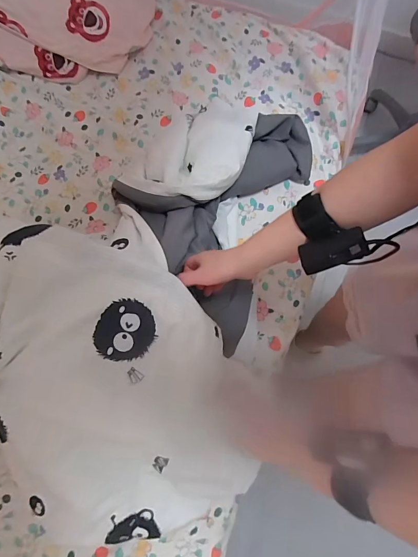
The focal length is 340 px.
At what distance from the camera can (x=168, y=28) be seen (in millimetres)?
859

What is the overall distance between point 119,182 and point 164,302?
12.56 inches

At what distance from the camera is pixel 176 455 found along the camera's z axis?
512 mm

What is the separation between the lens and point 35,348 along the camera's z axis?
437 millimetres

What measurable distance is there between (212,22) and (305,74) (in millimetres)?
297

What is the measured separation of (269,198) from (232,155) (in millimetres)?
144

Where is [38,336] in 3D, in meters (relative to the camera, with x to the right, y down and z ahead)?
(-0.224, 0.073, 0.434)

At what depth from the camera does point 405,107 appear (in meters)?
1.491

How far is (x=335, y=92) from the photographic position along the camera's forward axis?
827 millimetres

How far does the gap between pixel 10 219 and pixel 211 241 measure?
1.484 ft

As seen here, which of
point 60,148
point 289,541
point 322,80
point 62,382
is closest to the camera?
point 62,382

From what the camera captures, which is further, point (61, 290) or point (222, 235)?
point (222, 235)

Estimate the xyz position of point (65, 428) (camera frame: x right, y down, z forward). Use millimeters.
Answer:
(-198, 203, 466)

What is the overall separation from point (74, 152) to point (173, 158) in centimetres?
26.6

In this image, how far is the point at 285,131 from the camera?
75.3 cm

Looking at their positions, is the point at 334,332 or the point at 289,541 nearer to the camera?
the point at 334,332

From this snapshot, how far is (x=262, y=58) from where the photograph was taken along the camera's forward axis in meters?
0.849

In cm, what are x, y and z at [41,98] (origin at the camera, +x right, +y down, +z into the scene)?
(-41.7, -45.1, 77.9)

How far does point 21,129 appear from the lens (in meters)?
0.765

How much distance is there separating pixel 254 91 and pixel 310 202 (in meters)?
0.566

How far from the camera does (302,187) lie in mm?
780

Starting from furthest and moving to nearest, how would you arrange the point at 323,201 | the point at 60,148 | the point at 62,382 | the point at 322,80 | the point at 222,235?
the point at 322,80, the point at 60,148, the point at 222,235, the point at 62,382, the point at 323,201

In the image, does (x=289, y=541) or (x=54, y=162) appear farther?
(x=289, y=541)
